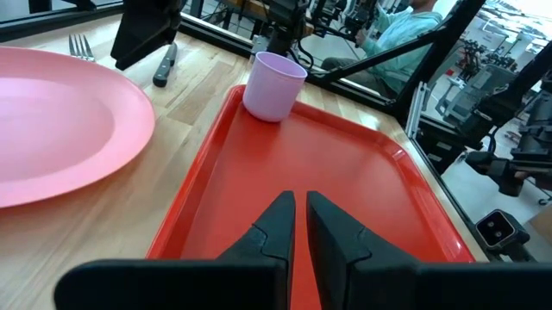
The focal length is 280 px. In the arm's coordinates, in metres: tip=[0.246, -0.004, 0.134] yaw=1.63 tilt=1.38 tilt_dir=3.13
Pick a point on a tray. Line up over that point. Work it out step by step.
Tray: pixel (315, 151)
Where the gripper would land: below the image
Gap right in the image ~ 0.100 m
Gap up in the image ~ 0.308 m
Image right, in the arm's axes = (cos(yaw), sin(yaw)) = (cos(1.63), sin(1.63)) = (-0.059, 0.998)
Image up, in the arm's axes = (-sin(yaw), cos(yaw)) = (-0.998, -0.059)
Move = gap right * image right + gap up * image up = 0.100 * (-0.059, 0.998) + 0.308 * (-0.998, -0.059) = (-0.313, 0.082) m
Target = tip + move = (0.246, -0.004) + (-0.313, 0.082) = (-0.067, 0.078) m
Length of the move = sqrt((-0.313)**2 + 0.082**2) = 0.324 m
Lined up before moving (within 0.02 m)? 0.324 >= 0.02, so no
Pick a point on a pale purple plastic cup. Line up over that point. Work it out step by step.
Pale purple plastic cup: pixel (279, 76)
Where the gripper would land: below the image
Gap right in the image ~ 0.005 m
Gap up in the image ~ 0.328 m
Image right, in the arm's axes = (cos(yaw), sin(yaw)) = (cos(1.63), sin(1.63)) = (-0.059, 0.998)
Image up, in the arm's axes = (-sin(yaw), cos(yaw)) = (-0.998, -0.059)
Move = gap right * image right + gap up * image up = 0.005 * (-0.059, 0.998) + 0.328 * (-0.998, -0.059) = (-0.328, -0.014) m
Target = tip + move = (0.246, -0.004) + (-0.328, -0.014) = (-0.082, -0.018) m
Length of the move = sqrt((-0.328)**2 + (-0.014)**2) = 0.328 m
Lined up before moving (within 0.02 m)? 0.328 >= 0.02, so no
